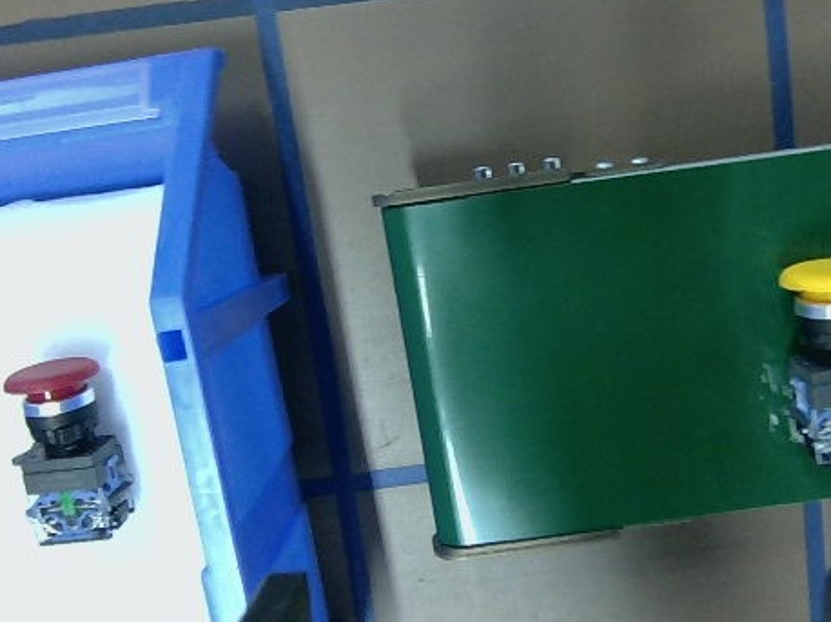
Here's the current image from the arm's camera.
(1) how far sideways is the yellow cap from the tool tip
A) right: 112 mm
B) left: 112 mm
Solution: A
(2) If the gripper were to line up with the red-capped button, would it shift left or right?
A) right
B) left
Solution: B
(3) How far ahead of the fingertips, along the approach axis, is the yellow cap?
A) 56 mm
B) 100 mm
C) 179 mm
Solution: C
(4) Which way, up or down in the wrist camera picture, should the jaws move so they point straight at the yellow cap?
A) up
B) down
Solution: A
